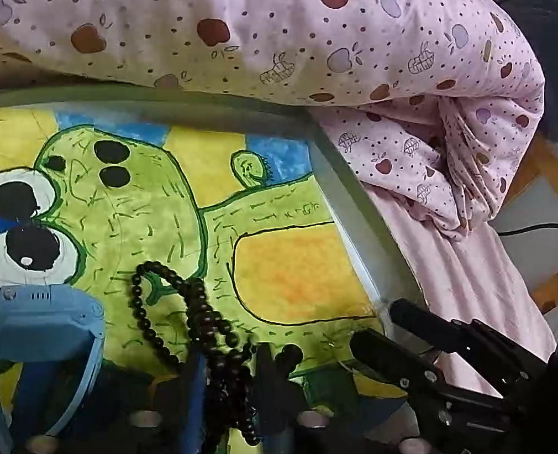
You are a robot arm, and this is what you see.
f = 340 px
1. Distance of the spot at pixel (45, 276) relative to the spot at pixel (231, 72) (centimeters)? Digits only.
15.3
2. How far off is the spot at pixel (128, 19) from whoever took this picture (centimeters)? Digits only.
13.6
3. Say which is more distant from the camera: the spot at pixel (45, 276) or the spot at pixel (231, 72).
spot at pixel (231, 72)
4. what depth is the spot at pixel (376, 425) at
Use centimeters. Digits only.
15.7
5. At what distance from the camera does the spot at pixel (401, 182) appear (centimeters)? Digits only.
35.0
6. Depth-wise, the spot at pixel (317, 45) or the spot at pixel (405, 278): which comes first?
spot at pixel (317, 45)
